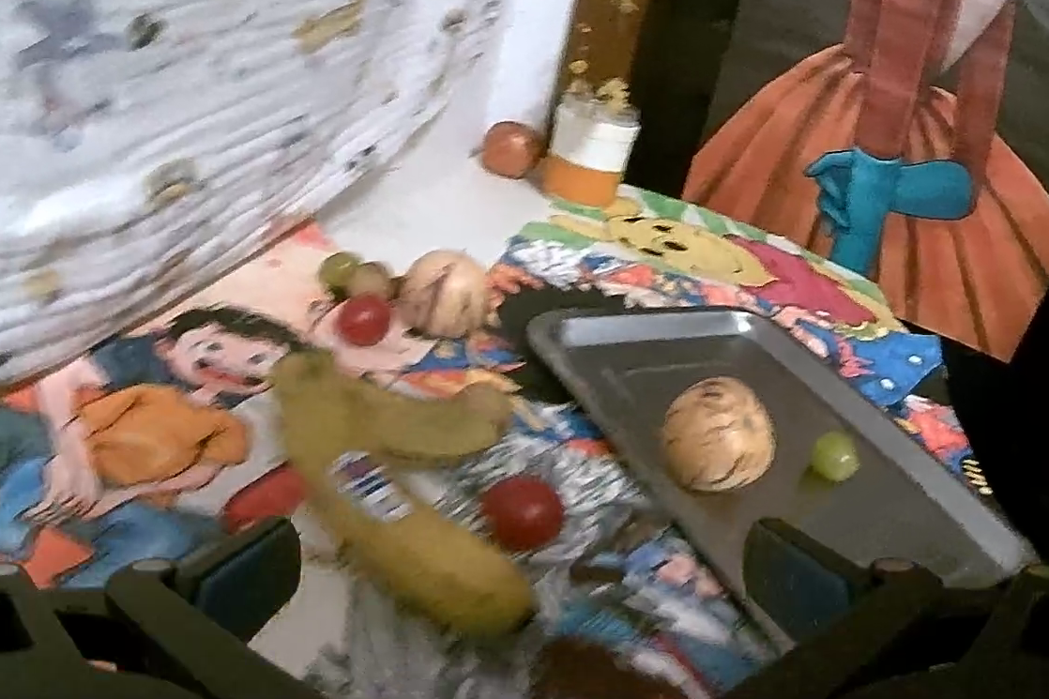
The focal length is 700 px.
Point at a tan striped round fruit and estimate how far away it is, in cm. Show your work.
Location: (718, 434)
Edge pixels: (703, 380), (730, 490)
Size in the image = sqrt((730 - 703)^2 + (490 - 380)^2) = 113 px
Physical size ≈ 5.3 cm
Depth = focal length * physical size / size in the image = 700 * 5.3 / 113 = 32.8 cm
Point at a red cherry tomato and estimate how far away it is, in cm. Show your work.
Location: (520, 510)
Edge pixels: (510, 478), (537, 548)
Size in the image = sqrt((537 - 510)^2 + (548 - 478)^2) = 75 px
Physical size ≈ 2.9 cm
Depth = focal length * physical size / size in the image = 700 * 2.9 / 75 = 27.1 cm
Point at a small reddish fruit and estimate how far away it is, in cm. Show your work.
Location: (512, 147)
Edge pixels: (482, 140), (538, 158)
Size in the image = sqrt((538 - 482)^2 + (158 - 140)^2) = 59 px
Physical size ≈ 6.4 cm
Depth = focal length * physical size / size in the image = 700 * 6.4 / 59 = 75.9 cm
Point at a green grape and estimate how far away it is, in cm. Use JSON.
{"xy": [835, 455], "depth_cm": 35.0}
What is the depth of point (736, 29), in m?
0.850
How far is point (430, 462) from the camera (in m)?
0.284
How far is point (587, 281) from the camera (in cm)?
53.3
